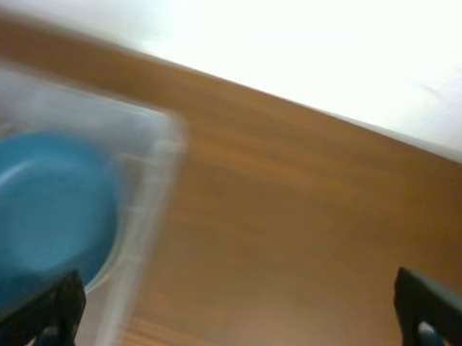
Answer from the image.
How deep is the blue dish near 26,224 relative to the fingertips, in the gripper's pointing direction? 9.8 in
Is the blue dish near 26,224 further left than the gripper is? yes
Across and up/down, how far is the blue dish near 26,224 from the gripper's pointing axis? left: 10.1 in and down: 5.8 in
